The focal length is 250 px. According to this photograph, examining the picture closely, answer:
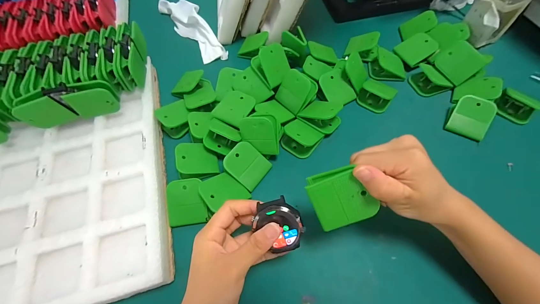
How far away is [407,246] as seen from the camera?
284mm

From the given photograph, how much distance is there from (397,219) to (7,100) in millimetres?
517

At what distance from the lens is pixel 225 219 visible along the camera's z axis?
9.47 inches

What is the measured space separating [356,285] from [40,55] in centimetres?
51.3

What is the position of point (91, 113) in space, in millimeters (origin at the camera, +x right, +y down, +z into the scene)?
(-255, -54, 350)

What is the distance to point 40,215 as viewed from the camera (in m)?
0.294

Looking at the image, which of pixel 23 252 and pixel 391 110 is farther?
pixel 391 110

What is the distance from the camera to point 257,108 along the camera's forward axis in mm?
355

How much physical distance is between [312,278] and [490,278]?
0.164 m

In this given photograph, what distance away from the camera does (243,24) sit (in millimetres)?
445

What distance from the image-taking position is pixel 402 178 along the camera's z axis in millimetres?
205

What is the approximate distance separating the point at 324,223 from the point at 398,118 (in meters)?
0.509

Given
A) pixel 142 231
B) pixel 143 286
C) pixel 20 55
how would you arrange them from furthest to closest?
pixel 20 55 > pixel 142 231 > pixel 143 286

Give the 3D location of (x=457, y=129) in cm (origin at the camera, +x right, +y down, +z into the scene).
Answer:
(26.2, -3.1, 34.2)

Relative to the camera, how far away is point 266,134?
317 mm

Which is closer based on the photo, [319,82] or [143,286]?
[143,286]

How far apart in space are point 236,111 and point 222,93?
57 millimetres

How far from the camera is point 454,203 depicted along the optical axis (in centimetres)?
21.4

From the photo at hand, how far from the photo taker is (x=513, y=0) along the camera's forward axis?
1.201 ft

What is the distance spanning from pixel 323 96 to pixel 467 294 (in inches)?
11.50

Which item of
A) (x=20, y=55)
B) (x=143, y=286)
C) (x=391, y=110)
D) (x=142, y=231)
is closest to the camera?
(x=143, y=286)

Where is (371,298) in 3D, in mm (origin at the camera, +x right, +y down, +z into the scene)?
(109, 156, 262)
